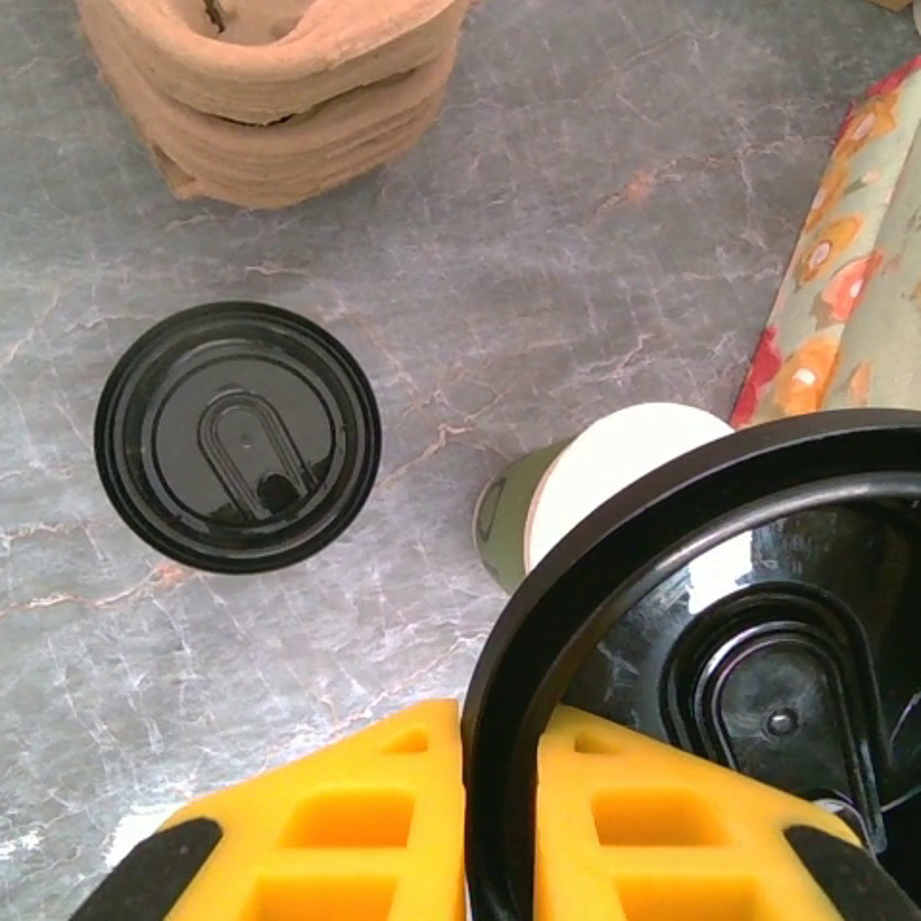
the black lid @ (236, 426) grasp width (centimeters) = 9.0
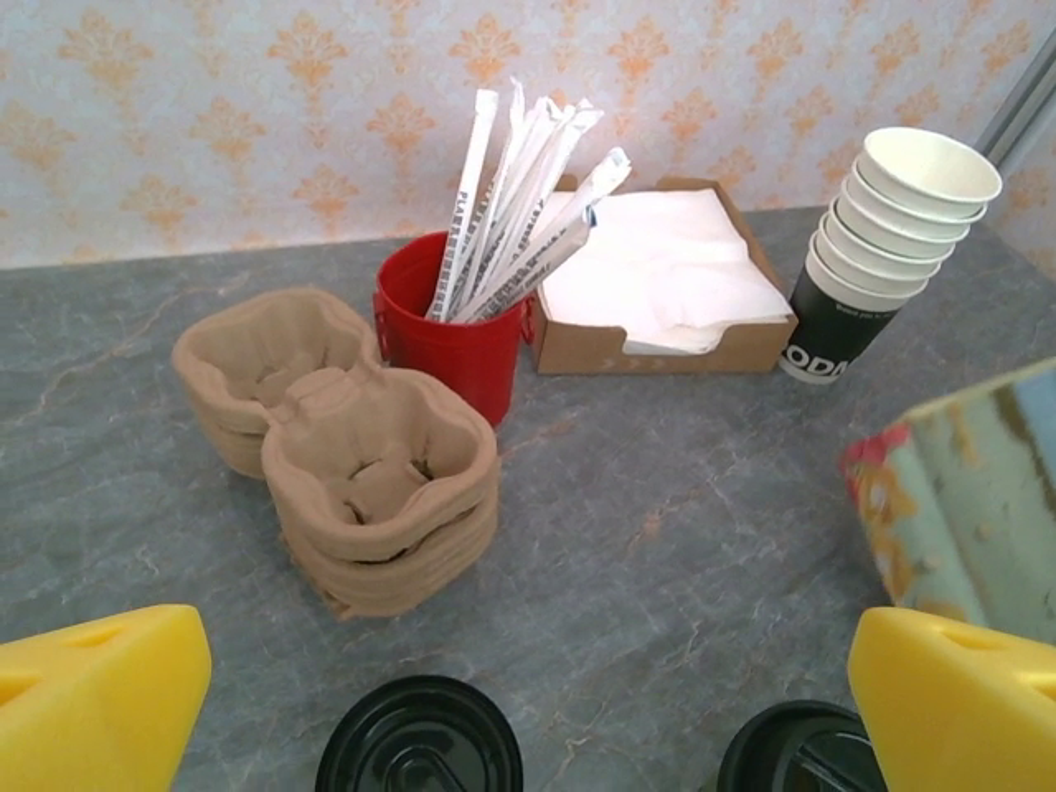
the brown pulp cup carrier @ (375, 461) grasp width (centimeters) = 10.5
